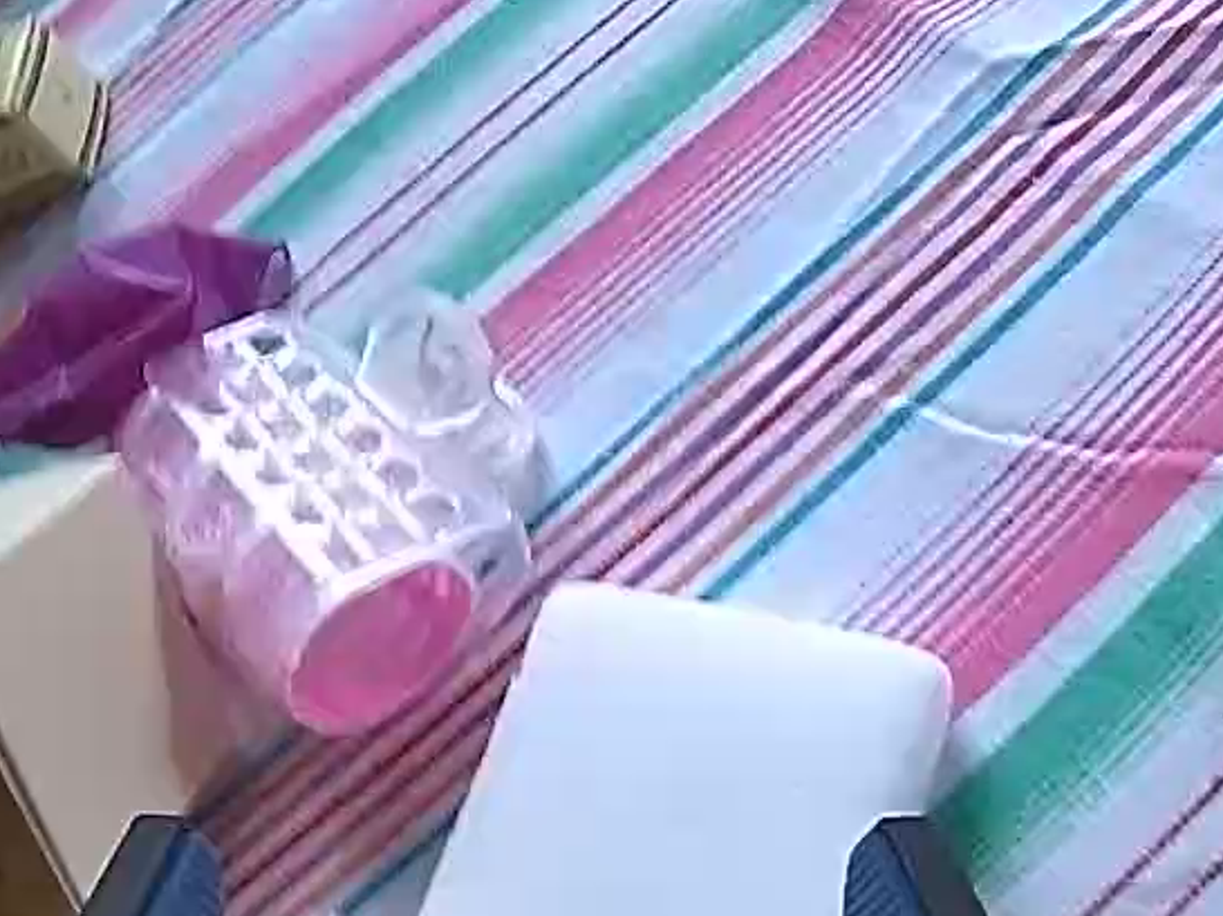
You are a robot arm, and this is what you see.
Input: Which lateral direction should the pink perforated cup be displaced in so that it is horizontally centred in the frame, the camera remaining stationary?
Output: right
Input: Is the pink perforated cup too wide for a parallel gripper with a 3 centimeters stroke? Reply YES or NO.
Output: YES
